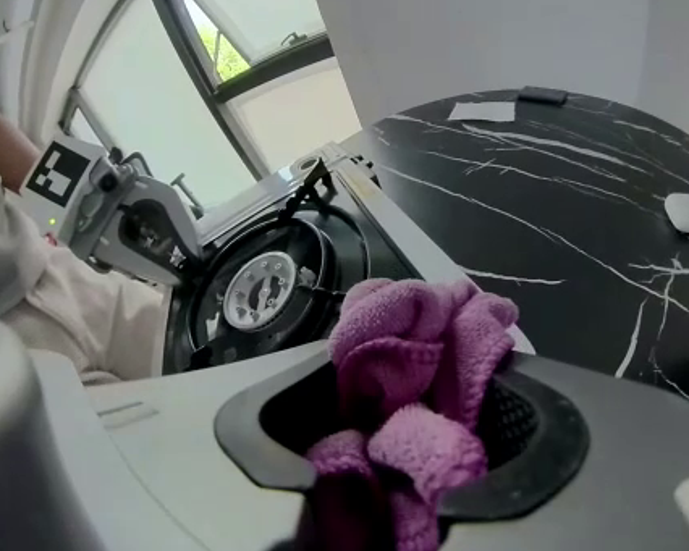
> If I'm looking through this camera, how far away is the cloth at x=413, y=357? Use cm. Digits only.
7.9
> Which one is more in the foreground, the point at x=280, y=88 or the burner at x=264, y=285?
burner at x=264, y=285
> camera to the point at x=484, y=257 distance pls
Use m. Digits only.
0.213
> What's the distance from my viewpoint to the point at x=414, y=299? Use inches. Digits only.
3.3
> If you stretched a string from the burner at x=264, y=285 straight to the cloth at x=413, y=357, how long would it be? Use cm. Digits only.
15.6
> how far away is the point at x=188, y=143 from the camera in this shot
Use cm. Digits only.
150.6
